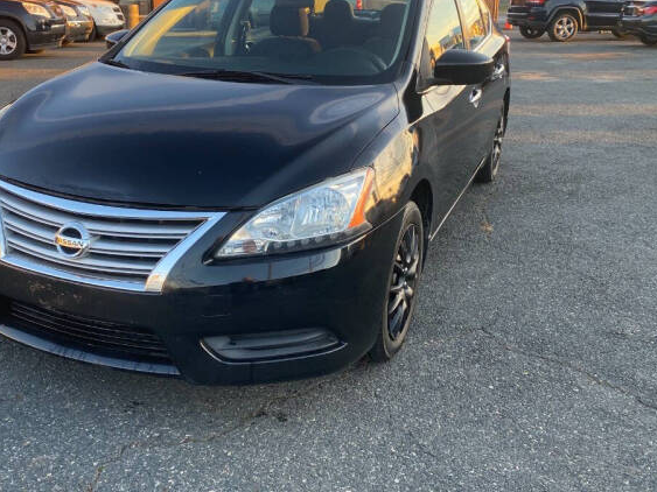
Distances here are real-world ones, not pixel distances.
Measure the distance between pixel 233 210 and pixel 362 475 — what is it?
3.24 feet

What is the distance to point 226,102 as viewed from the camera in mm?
2865

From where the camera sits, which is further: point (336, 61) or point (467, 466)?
point (336, 61)

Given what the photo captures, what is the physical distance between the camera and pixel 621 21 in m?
17.8

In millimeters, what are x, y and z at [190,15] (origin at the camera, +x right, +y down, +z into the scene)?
(-803, -1346, 3922)

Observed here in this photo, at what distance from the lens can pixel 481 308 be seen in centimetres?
359

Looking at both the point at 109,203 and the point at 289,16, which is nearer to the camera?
the point at 109,203

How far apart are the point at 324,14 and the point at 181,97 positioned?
1.11 metres

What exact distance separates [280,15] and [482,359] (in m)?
2.06

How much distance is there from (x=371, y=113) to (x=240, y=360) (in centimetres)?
113

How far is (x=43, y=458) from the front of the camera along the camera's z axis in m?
2.33

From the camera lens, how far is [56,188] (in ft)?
7.67

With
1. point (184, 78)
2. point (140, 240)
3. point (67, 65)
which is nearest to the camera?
point (140, 240)

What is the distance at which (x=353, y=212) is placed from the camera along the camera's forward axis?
8.00ft

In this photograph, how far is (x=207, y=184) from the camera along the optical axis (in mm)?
2304

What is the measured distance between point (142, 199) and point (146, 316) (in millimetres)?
388

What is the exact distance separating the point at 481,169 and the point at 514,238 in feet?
3.53

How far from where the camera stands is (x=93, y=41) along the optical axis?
18010mm

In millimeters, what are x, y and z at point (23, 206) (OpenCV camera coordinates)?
(-1086, -139, 2383)

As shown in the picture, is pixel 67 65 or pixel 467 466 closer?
pixel 467 466

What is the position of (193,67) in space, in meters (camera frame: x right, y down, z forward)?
(-0.68, -0.90, 3.40)

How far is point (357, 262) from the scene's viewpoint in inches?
96.7

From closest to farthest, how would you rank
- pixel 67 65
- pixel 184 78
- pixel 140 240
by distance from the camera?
pixel 140 240
pixel 184 78
pixel 67 65
